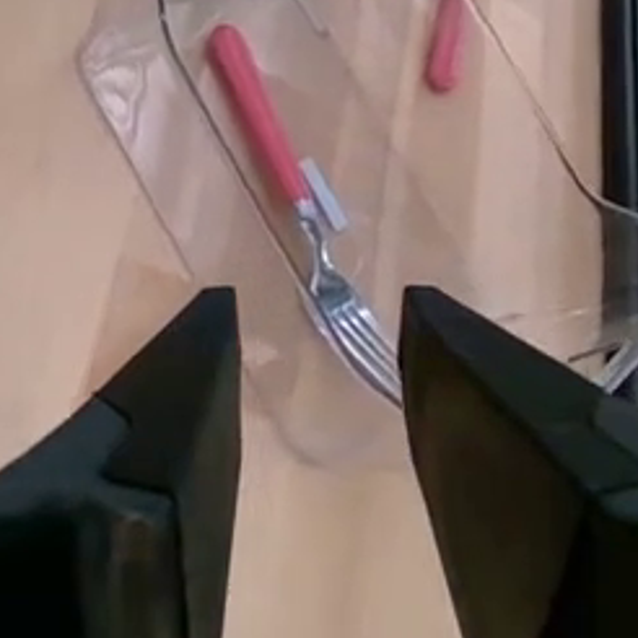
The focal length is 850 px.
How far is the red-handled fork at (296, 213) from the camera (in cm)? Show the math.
Physical size ≈ 19.4 cm
Endpoints: (211, 33), (382, 394)
Size in the image = √((382 − 211)² + (394 − 33)²) = 399 px
Distance = focal length × physical size ÷ size in the image = 850 × 19.4 ÷ 399 = 41.3 cm
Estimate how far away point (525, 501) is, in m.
0.071
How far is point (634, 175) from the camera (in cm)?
52.5
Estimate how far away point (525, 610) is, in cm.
7.2
